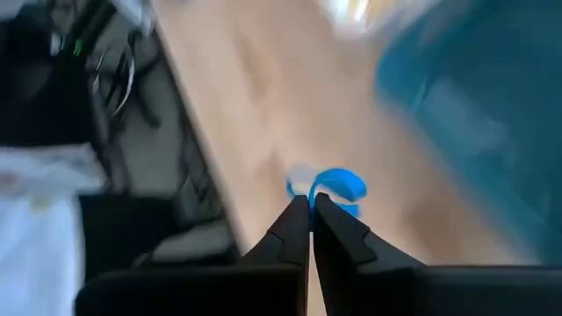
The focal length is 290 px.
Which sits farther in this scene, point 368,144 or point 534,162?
point 368,144

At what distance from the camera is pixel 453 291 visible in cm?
3.6

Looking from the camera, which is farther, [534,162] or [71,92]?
[71,92]

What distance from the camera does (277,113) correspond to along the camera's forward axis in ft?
1.100

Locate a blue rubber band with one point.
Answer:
(338, 186)

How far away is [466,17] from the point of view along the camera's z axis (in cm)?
21.4

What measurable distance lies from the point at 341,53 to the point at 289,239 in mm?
265

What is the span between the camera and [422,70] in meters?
0.239

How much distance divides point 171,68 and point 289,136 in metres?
0.244

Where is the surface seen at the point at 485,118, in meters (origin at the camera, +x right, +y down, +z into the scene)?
(0.158, -0.032, 0.227)

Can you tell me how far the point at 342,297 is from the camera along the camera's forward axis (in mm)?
68

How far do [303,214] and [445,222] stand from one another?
8.06 inches

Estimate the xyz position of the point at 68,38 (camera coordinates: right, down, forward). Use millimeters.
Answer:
(-449, -246, 579)

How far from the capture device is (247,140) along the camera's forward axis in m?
0.357

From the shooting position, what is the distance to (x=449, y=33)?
0.726ft

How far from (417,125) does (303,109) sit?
4.72 inches

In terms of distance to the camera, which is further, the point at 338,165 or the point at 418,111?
the point at 338,165

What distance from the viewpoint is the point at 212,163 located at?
15.24 inches
